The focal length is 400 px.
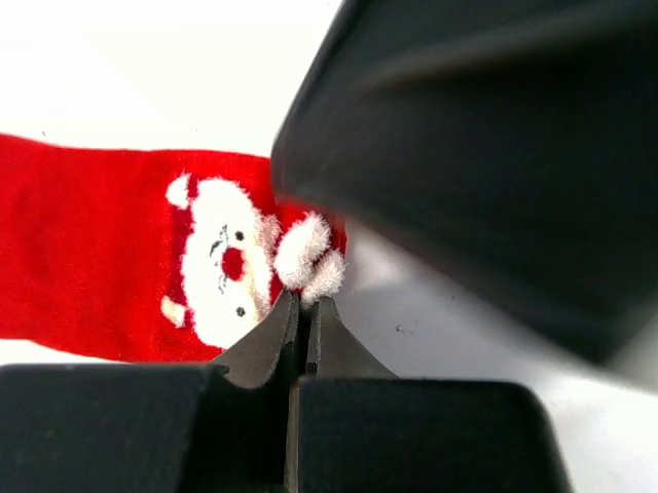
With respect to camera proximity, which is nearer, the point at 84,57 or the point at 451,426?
the point at 451,426

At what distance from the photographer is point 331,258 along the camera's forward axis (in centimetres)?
14.0

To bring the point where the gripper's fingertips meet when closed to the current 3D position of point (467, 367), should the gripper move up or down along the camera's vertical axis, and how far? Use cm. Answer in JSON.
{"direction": "down", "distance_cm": 2.8}

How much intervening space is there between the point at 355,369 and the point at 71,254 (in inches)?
5.36

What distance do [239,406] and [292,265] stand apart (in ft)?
0.30

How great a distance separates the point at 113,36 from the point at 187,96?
39 millimetres

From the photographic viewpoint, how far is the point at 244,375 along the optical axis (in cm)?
7.1

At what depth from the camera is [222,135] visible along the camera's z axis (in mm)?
158

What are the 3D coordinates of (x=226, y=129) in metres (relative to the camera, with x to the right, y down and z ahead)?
(-0.040, -0.047, 0.158)

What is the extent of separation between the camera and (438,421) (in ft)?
0.10

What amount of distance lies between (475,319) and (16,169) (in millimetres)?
191

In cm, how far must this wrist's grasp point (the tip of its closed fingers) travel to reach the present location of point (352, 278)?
1.8

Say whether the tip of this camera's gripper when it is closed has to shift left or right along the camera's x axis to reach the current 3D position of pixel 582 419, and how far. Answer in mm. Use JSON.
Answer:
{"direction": "right", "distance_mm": 105}

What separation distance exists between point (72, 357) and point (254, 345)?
0.379ft

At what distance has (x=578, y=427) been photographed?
154mm

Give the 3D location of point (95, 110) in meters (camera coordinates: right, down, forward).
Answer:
(-0.093, -0.056, 0.160)

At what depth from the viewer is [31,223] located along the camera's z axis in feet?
0.52

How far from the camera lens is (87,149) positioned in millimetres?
159

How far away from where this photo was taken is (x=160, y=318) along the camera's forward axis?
155 millimetres

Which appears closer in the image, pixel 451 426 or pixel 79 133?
pixel 451 426

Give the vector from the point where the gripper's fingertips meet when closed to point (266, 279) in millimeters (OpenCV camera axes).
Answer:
(-17, -6, 0)

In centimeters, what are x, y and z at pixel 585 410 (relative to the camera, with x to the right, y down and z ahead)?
(10.0, 6.2, 15.4)

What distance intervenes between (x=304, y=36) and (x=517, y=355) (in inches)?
5.87

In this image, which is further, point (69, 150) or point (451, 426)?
point (69, 150)

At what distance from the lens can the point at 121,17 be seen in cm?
15.8
